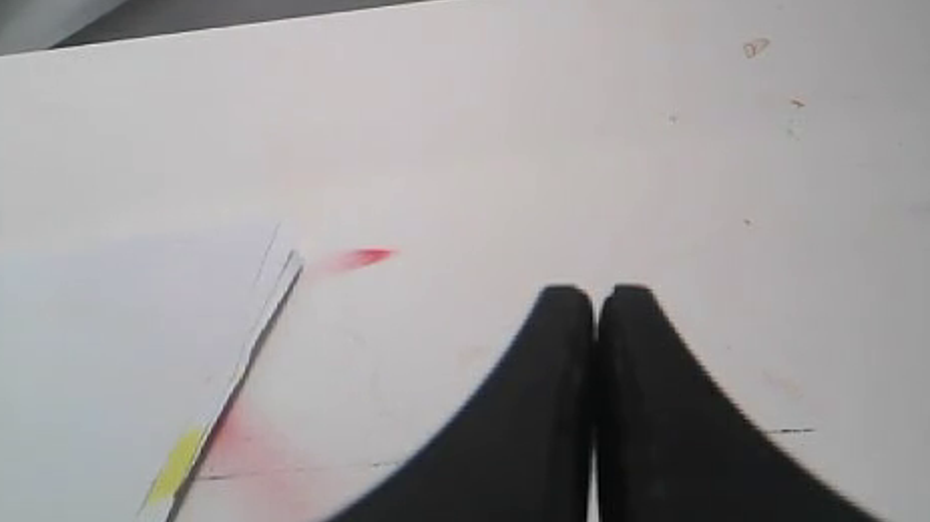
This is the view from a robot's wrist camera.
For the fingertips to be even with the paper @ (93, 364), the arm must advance 10.2 in.
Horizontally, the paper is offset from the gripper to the left.
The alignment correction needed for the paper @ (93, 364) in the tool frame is 8.0 in left and 6.4 in down.
